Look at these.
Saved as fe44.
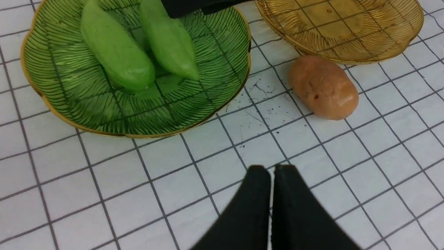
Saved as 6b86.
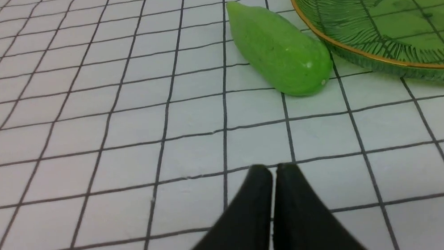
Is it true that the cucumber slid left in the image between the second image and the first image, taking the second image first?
yes
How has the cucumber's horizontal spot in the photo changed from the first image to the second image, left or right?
right
